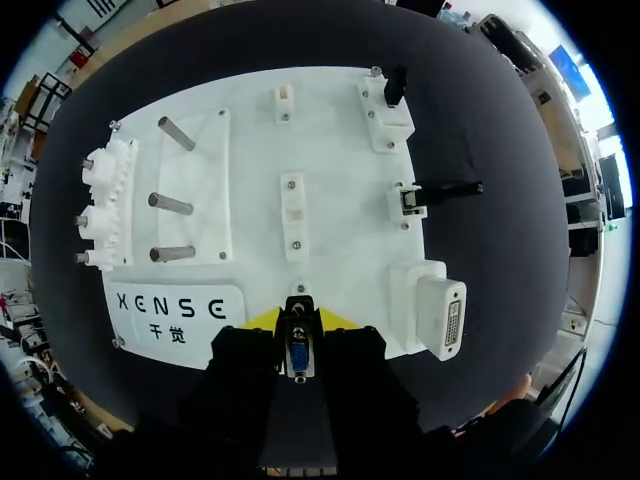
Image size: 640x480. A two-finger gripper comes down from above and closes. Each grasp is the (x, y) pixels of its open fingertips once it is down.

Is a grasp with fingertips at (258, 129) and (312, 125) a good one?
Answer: No

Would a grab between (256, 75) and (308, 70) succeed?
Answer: No

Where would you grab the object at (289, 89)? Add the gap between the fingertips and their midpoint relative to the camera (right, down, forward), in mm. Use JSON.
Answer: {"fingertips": [[262, 105], [307, 103]], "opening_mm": 35, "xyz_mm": [-18, -100, 141]}

